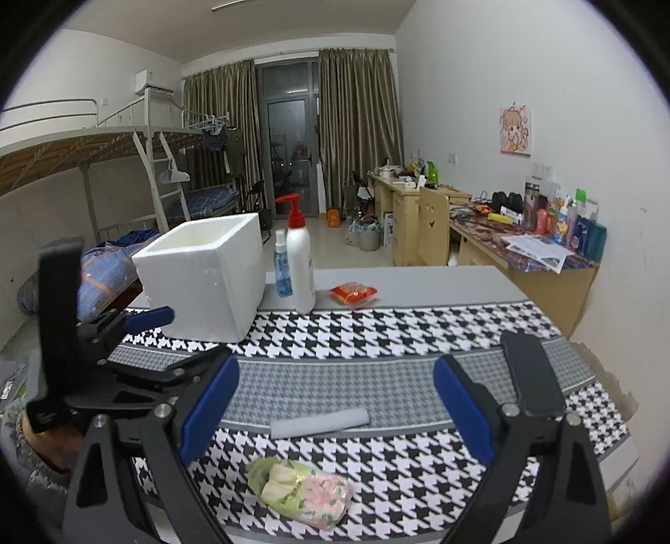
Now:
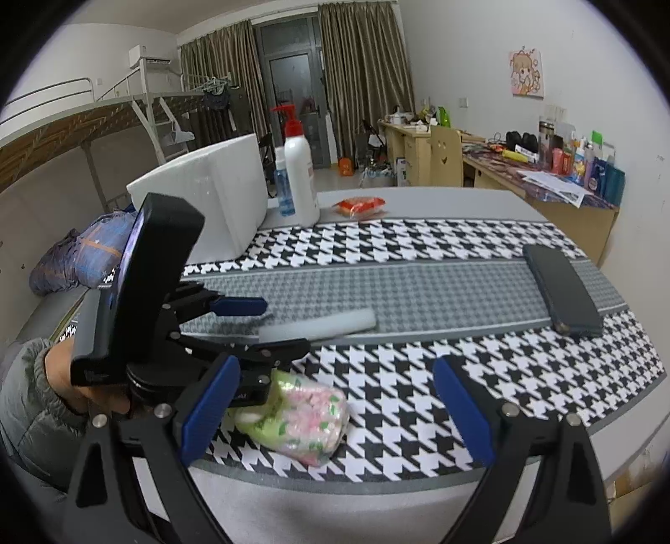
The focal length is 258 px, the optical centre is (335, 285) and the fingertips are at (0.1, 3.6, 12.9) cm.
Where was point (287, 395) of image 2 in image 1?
[304, 480]
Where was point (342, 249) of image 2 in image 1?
[338, 342]
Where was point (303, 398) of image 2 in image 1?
[317, 483]
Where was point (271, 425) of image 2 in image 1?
[292, 501]
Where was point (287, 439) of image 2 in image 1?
[305, 511]
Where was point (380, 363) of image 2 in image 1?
[373, 453]
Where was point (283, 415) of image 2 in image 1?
[301, 495]
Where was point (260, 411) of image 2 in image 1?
[283, 491]
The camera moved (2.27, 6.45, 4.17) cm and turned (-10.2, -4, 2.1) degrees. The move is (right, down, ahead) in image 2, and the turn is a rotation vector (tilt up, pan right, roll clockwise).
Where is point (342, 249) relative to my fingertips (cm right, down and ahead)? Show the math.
Match in image 1: (338, 342)
Lens distortion: small
With the camera's turn undone = (338, 342) rotated by (10.2, 4, -2.1) degrees = (357, 295)
Shift in y = 295 - 249 = 46 px
Pixels from centre = 295 - 285 = 10 px
Depth = (focal length · move down - pixels from centre · move ahead) / shift = (258 · 6.45 - 10 · 4.17) / 46 = (1664.1 - 41.7) / 46 = 1622.4 / 46 = 35.3 cm
Right of the camera = (x - centre x) · depth / focal length = (342 - 335) · 35.3 / 258 = 1.0 cm
Down from the camera = (y - centre y) · depth / focal length = (249 - 285) · 35.3 / 258 = -4.9 cm
Offset = (right, down, depth) - fingertips = (1.0, -4.9, 35.3) - (0.1, 3.6, 12.9) = (0.9, -8.5, 22.4) cm
Is that point where the fingertips would close? no
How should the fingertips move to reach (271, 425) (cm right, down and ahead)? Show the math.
Match in image 1: (292, 501)
Lens distortion: too large to triangulate
Depth by eye ≈ 14.4 cm
Right of the camera ≈ -4.1 cm
Down from the camera ≈ 9.0 cm
Offset = (right, down, depth) - fingertips = (-4.1, 9.0, 14.4) - (0.1, 3.6, 12.9) = (-4.2, 5.4, 1.5) cm
Is that point where the fingertips would close? no
